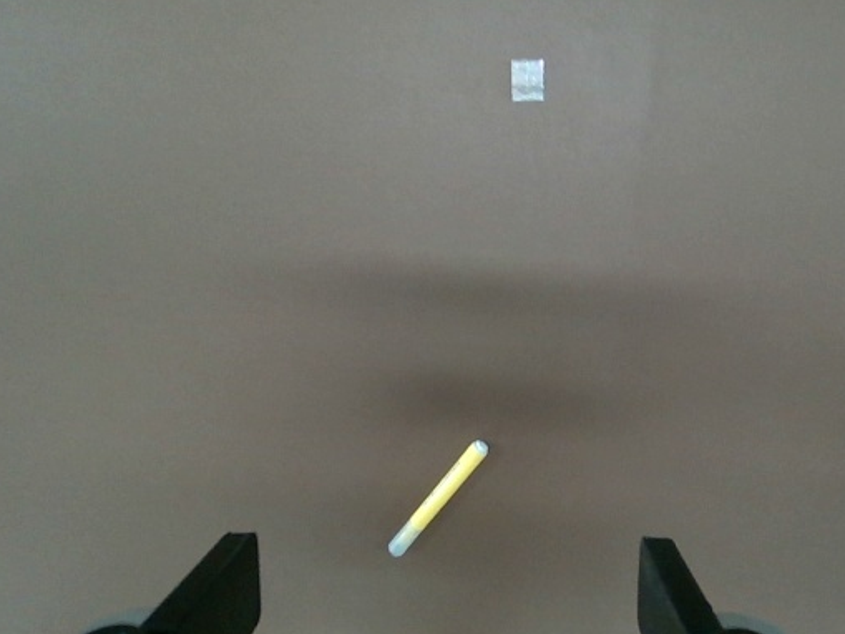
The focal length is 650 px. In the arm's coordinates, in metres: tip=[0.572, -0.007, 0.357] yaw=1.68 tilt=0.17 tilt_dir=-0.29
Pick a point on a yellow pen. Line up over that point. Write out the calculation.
Yellow pen: at (439, 497)
Where the gripper would land: (508, 275)
Offset right in the image ≈ -0.061 m
Offset up in the image ≈ -0.188 m
Image right, in the arm's axes = (cos(yaw), sin(yaw)) = (cos(1.68), sin(1.68)) = (-0.109, 0.994)
Image up, in the arm's axes = (-sin(yaw), cos(yaw)) = (-0.994, -0.109)
Move = offset right × image right + offset up × image up = -0.061 × (-0.109, 0.994) + (-0.188) × (-0.994, -0.109) = (0.194, -0.040) m
Target = tip + move = (0.572, -0.007) + (0.194, -0.040) = (0.766, -0.047) m
Length of the move = √(0.194² + (-0.040)²) = 0.198 m
Lined up before moving (within 0.02 m)? 0.198 ≥ 0.02, so no
